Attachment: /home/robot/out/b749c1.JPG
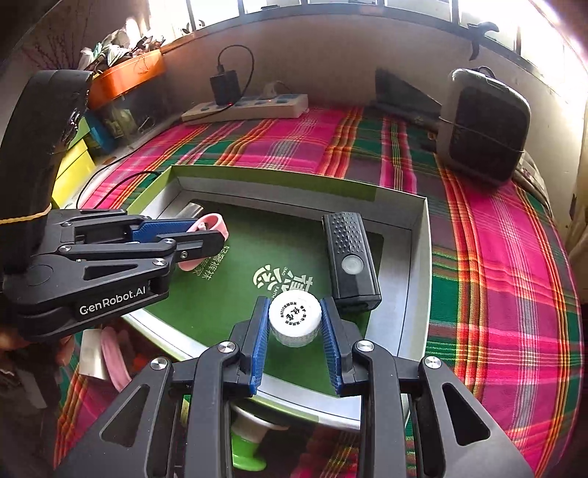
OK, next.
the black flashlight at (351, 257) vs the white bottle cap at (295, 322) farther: The black flashlight
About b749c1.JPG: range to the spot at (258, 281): 5.9in
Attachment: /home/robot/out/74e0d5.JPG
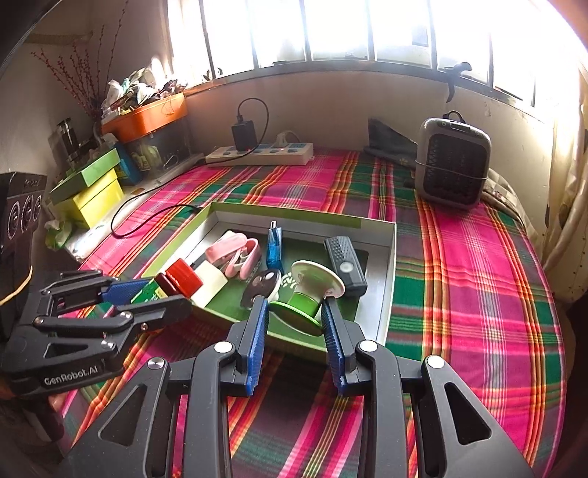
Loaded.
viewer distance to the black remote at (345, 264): 8.0in
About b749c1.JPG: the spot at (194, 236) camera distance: 5.3in
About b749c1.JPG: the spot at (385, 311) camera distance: 5.1in
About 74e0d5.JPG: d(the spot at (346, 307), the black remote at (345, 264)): 1.6in
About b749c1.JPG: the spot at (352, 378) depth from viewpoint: 2.6in
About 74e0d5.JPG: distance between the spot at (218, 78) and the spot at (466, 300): 27.5in
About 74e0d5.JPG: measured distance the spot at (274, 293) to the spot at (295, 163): 12.9in
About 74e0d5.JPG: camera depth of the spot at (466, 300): 7.0in
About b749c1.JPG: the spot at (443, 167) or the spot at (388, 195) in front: The spot at (388, 195)
